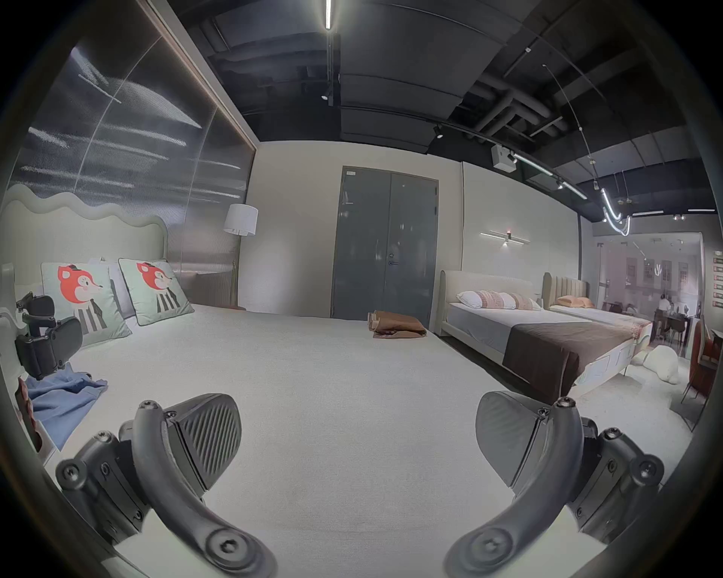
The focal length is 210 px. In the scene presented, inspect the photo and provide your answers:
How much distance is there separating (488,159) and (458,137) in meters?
0.673

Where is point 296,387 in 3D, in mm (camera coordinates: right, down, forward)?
(-170, 252, 503)

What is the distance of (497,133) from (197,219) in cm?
499.2

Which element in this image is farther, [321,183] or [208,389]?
[321,183]

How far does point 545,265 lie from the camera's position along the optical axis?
321.8 cm

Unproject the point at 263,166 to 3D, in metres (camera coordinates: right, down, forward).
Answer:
(-1.488, -1.873, 2.680)

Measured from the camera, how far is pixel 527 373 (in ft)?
3.964

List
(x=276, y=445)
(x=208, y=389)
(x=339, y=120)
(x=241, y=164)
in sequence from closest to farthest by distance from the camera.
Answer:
(x=276, y=445), (x=208, y=389), (x=241, y=164), (x=339, y=120)

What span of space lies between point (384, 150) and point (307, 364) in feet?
10.660

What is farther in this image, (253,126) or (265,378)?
(253,126)

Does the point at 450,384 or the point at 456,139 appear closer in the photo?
the point at 450,384

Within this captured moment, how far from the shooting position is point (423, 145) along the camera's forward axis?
2.691m

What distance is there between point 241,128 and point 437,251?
330.4cm

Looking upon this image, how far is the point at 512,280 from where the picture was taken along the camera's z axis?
9.802ft

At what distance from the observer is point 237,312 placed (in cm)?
121.8

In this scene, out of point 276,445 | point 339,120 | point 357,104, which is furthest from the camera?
point 339,120

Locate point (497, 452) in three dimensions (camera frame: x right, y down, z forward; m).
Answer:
(0.074, 0.089, 0.079)

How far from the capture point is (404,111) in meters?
1.958

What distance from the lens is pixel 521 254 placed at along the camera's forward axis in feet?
10.337

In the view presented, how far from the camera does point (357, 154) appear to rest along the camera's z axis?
278.8 centimetres

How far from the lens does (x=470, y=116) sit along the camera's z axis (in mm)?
2564

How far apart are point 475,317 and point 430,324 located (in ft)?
3.406

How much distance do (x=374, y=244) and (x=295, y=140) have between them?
6.756ft
